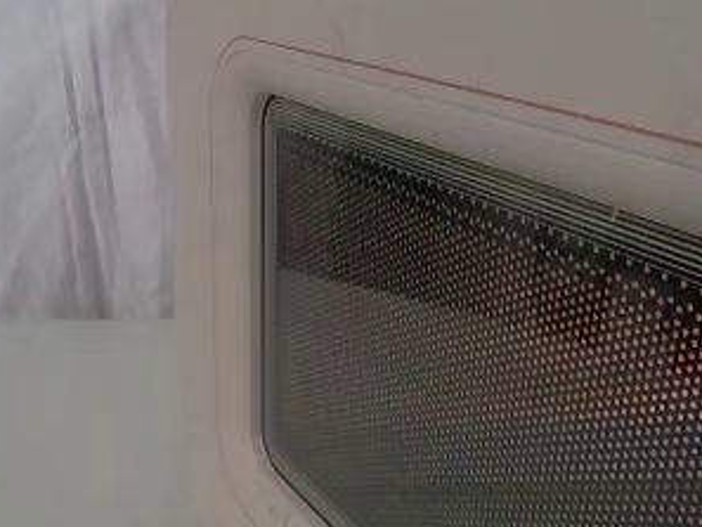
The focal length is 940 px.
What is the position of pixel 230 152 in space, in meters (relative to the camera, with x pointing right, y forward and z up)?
(-0.038, 0.296, 0.034)

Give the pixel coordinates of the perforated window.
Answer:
(655, 464)

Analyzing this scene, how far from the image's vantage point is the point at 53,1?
2.059ft

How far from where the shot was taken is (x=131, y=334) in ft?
1.978

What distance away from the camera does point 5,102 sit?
64.4 cm

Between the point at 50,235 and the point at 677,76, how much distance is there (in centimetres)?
58.6

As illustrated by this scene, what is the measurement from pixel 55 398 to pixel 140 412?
54mm

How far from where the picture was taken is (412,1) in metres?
0.210

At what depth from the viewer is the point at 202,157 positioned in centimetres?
31.3

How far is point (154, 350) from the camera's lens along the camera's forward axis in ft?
1.899

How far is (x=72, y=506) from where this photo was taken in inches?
16.52

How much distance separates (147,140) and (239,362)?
0.380 m

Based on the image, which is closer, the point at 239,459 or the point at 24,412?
the point at 239,459

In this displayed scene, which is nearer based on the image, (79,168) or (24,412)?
(24,412)

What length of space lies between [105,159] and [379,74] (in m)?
0.476

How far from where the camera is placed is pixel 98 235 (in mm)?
680

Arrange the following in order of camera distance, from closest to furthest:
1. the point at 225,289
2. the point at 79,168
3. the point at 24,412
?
the point at 225,289 < the point at 24,412 < the point at 79,168

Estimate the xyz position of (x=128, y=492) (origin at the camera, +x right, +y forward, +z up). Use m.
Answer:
(-0.103, 0.430, -0.107)
